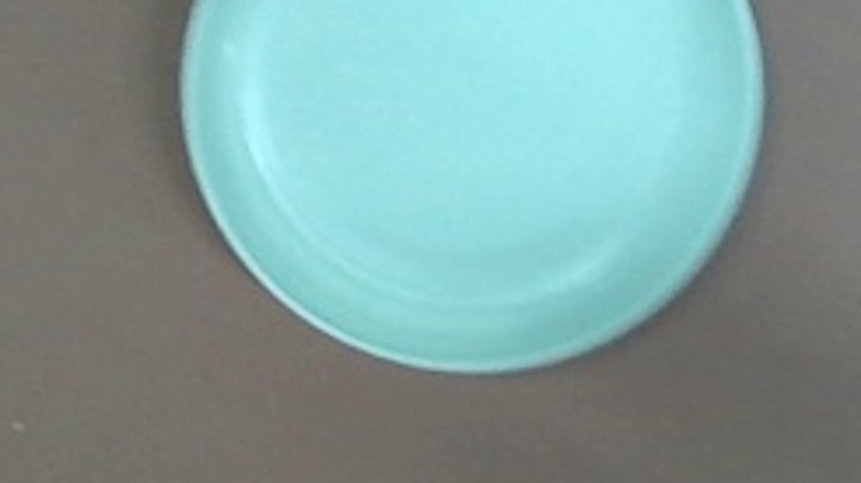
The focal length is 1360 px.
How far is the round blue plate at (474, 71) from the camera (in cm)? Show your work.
Actual span ≈ 19.9 cm
Edges: (183, 89), (761, 89)
Apparent span = 761 − 183 = 578 px
Distance = focal length × actual span ÷ apparent span = 1360 × 19.9 ÷ 578 = 46.8 cm
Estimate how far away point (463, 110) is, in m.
0.49
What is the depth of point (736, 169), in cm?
47.7
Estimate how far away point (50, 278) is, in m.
0.51
